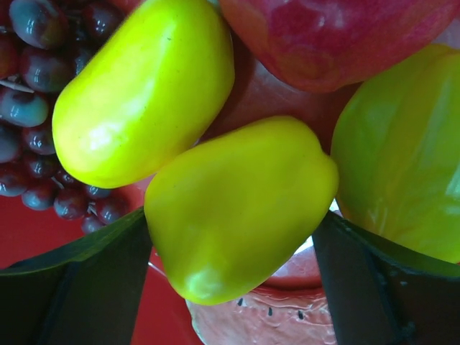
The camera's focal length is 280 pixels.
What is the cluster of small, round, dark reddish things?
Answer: A bunch of grapes
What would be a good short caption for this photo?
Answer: A gripper reaches toward a colorful pile of glossy fruit.
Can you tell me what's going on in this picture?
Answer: A dark two-fingered gripper is positioned over an assortment of shiny, colorful items that look like fruit, including yellow, red and dark grape-like pieces, with a red surface visible around them.
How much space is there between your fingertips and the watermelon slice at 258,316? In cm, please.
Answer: 9.1 centimeters
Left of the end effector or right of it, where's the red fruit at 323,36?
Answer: right
